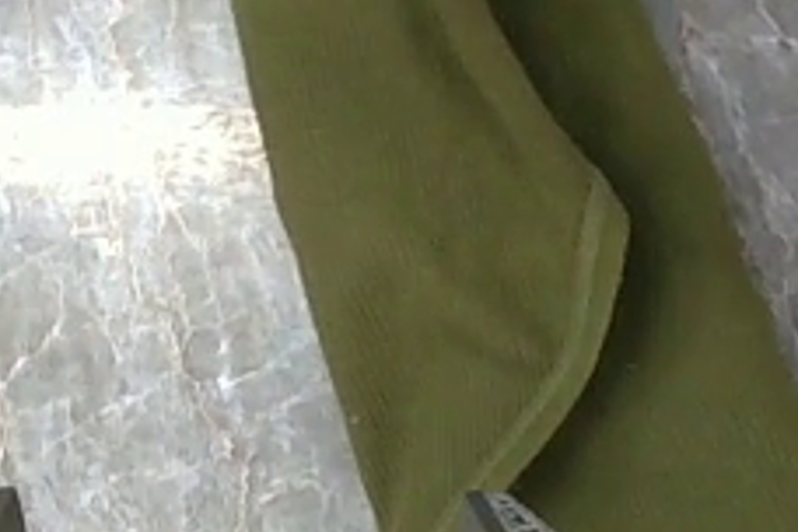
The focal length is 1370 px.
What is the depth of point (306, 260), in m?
0.290
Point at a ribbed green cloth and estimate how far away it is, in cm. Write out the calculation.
Pixel: (547, 330)
Endpoints: (319, 329), (731, 215)
Size in pixels = sqrt((731 - 319)^2 + (329 - 215)^2) = 427 px
Real size ≈ 8.7 cm
Depth = focal length * real size / size in pixels = 1370 * 8.7 / 427 = 27.9 cm
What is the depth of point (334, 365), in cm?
28.7
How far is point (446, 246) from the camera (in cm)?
27.6
